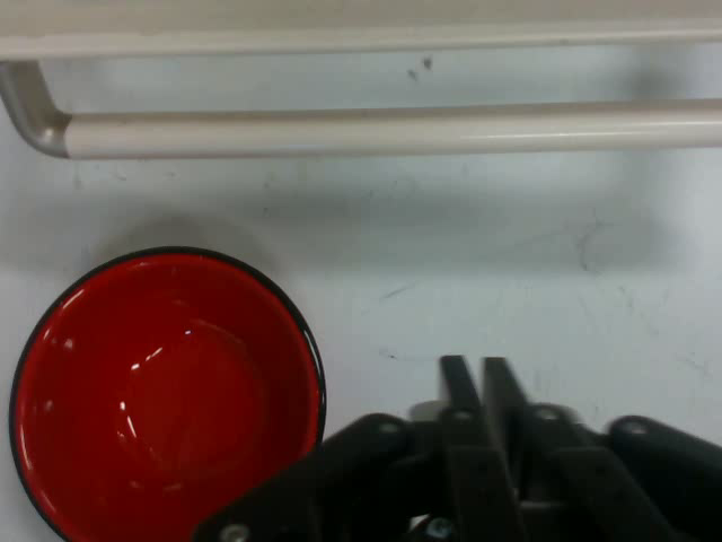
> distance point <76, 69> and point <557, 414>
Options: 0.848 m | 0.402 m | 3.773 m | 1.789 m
0.402 m
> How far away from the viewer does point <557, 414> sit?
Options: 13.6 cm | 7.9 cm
13.6 cm
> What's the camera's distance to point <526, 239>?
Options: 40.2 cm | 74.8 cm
40.2 cm
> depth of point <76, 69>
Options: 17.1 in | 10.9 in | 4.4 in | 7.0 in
17.1 in
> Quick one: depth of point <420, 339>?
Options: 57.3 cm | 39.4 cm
39.4 cm
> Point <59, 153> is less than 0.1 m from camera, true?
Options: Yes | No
No
